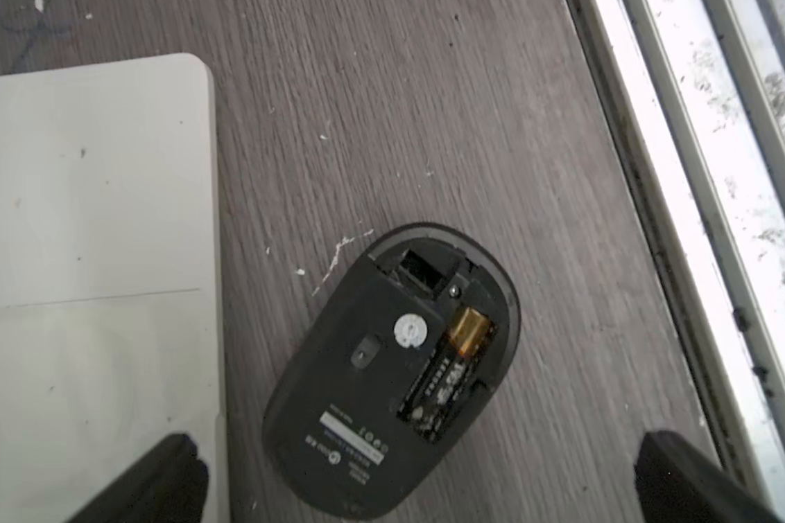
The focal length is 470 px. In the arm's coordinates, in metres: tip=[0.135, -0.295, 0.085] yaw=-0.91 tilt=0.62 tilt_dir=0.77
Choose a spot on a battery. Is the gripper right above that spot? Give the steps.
Battery: pixel (455, 362)
Spot straight below the gripper: (424, 395)
Gap right in the image ≈ 0.010 m
Gap up in the image ≈ 0.009 m
Image right, in the arm's axes = (cos(yaw), sin(yaw)) = (cos(-0.91), sin(-0.91)) = (0.614, -0.790)
Image up, in the arm's axes = (-sin(yaw), cos(yaw)) = (0.790, 0.614)
Move = gap right × image right + gap up × image up = 0.010 × (0.614, -0.790) + 0.009 × (0.790, 0.614) = (0.013, -0.002) m
Target = tip + move = (0.135, -0.295) + (0.013, -0.002) = (0.148, -0.297) m
Length of the move = √(0.013² + (-0.002)²) = 0.013 m
Lined up (within 0.02 m)? 0.013 < 0.02, so yes
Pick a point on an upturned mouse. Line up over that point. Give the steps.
Upturned mouse: pixel (386, 373)
Spot straight below the gripper: (424, 395)
Gap right in the image ≈ -0.012 m
Gap up in the image ≈ 0.006 m
Image right, in the arm's axes = (cos(yaw), sin(yaw)) = (cos(-0.91), sin(-0.91)) = (0.614, -0.790)
Image up, in the arm's axes = (-sin(yaw), cos(yaw)) = (0.790, 0.614)
Move = gap right × image right + gap up × image up = -0.012 × (0.614, -0.790) + 0.006 × (0.790, 0.614) = (-0.003, 0.013) m
Target = tip + move = (0.135, -0.295) + (-0.003, 0.013) = (0.132, -0.282) m
Length of the move = √((-0.003)² + 0.013²) = 0.013 m
Lined up already (within 0.02 m)? 0.013 < 0.02, so yes
